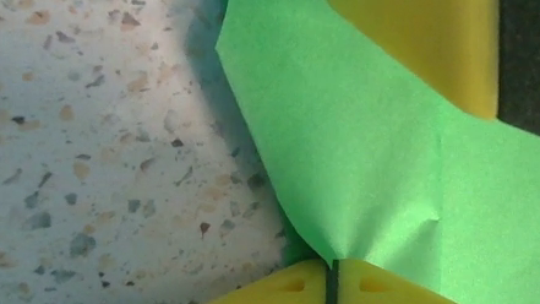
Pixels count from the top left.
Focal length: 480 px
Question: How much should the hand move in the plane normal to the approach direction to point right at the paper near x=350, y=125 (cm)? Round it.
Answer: right by 0 cm; up by 3 cm

